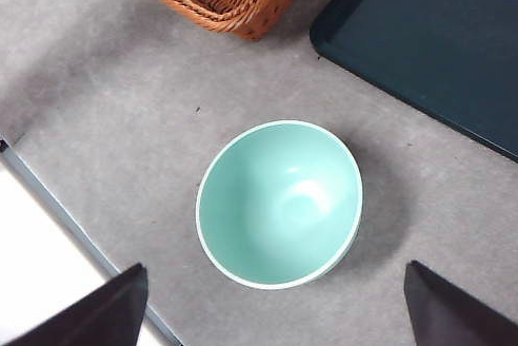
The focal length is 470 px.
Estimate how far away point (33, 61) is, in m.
0.55
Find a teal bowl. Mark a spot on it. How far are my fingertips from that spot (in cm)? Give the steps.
Where the fingertips would meet: pixel (279, 278), depth ≈ 12.3 cm
Teal bowl: pixel (280, 196), depth ≈ 38.3 cm
Forward = object depth − fingertip depth = 38.3 − 12.3 = 26.0 cm
Right of the fingertips ≈ 0.3 cm
Down from the fingertips ≈ -0.3 cm
Straight-line distance = √(forward² + right² + down²) = √(26.0² + 0.3² + (-0.3)²) = 26.0 cm
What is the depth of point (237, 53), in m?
0.46
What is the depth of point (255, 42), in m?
0.46
